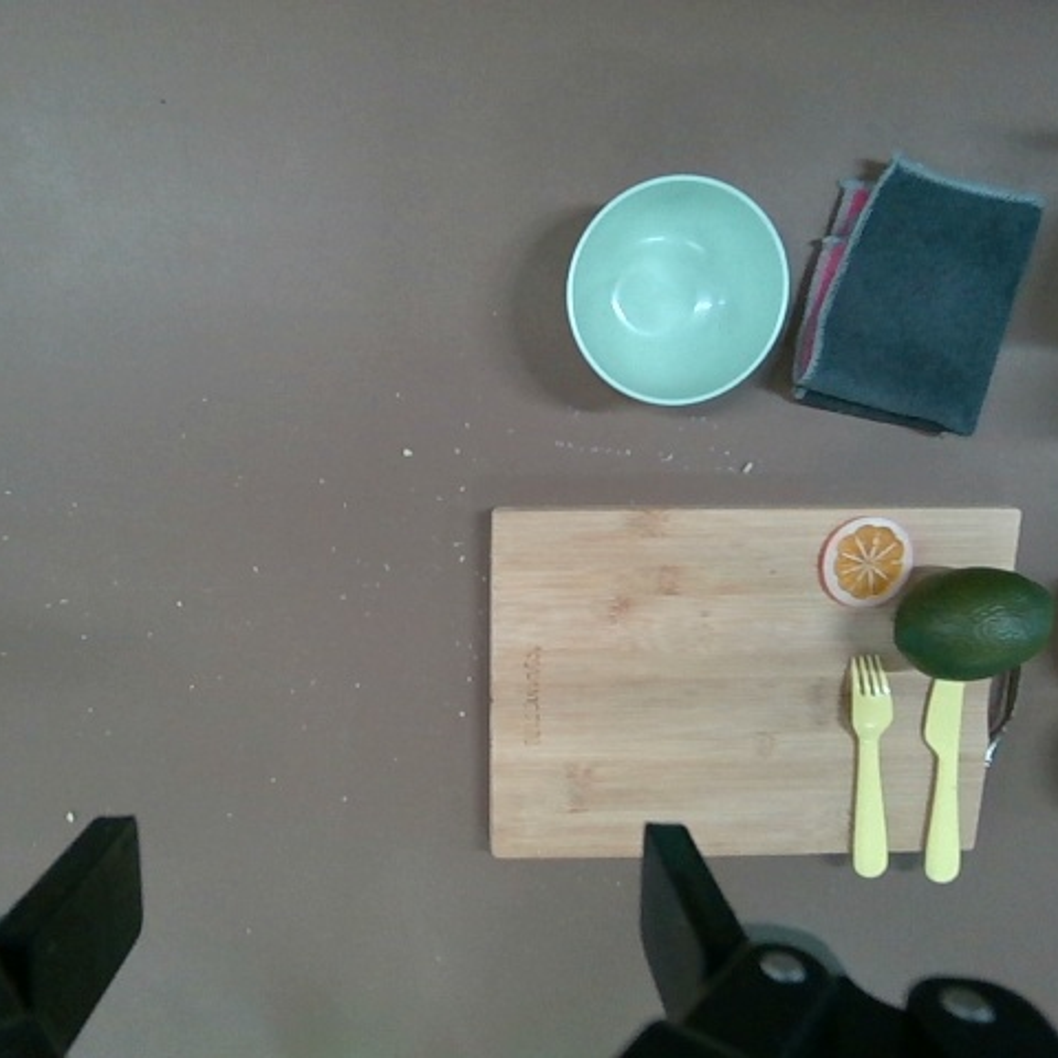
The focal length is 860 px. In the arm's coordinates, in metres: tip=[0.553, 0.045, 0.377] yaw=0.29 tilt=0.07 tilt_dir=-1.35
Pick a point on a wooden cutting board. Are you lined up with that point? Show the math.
Wooden cutting board: pixel (673, 649)
Where the gripper would land: (434, 516)
Offset right in the image: about 0.150 m
Offset up in the image: about -0.085 m
Image right, in the arm's axes = (cos(yaw), sin(yaw)) = (cos(0.29), sin(0.29)) = (0.958, 0.286)
Image up, in the arm's axes = (-sin(yaw), cos(yaw)) = (-0.286, 0.958)
Move = offset right * image right + offset up * image up = 0.150 * (0.958, 0.286) + (-0.085) * (-0.286, 0.958) = (0.168, -0.039) m
Target = tip + move = (0.553, 0.045) + (0.168, -0.039) = (0.721, 0.006) m
Length of the move = sqrt(0.168^2 + (-0.039)^2) = 0.172 m
Lined up (within 0.02 m)? 0.172 >= 0.02, so no
